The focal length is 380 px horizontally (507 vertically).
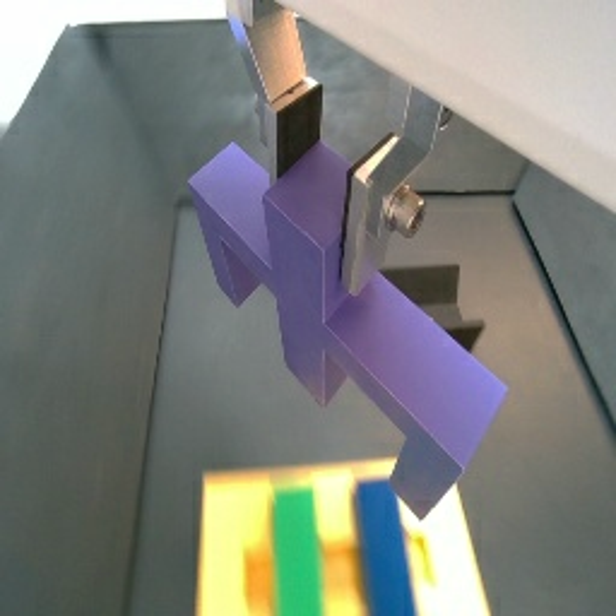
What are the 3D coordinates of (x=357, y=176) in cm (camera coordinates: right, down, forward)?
(1.7, -3.0, 11.4)

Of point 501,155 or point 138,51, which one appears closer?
point 138,51

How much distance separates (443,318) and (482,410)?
376mm

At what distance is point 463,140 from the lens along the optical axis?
61.3 centimetres

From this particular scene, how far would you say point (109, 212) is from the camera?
47.2 centimetres

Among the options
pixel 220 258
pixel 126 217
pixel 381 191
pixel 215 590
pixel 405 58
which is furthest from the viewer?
pixel 126 217

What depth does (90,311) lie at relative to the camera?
0.403 meters

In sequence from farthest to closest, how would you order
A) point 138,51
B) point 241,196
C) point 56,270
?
point 138,51
point 56,270
point 241,196

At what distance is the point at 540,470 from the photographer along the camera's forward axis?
412mm

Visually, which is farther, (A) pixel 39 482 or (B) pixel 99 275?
(B) pixel 99 275

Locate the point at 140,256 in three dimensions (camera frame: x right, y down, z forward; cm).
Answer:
(-20.8, -5.3, 48.9)

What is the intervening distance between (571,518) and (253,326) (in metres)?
0.386

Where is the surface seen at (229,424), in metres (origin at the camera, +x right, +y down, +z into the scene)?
(-0.080, 0.097, 0.427)

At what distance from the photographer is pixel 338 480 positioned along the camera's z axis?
1.139ft

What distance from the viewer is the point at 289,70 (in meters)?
0.135

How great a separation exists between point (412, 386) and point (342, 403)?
11.97 inches

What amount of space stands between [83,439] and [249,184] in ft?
0.910

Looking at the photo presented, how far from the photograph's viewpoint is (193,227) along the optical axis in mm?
570

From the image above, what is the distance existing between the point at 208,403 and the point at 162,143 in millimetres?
324

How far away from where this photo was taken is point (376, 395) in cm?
15.5

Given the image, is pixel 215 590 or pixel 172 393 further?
pixel 172 393

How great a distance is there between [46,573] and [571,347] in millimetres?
598

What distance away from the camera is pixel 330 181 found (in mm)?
143
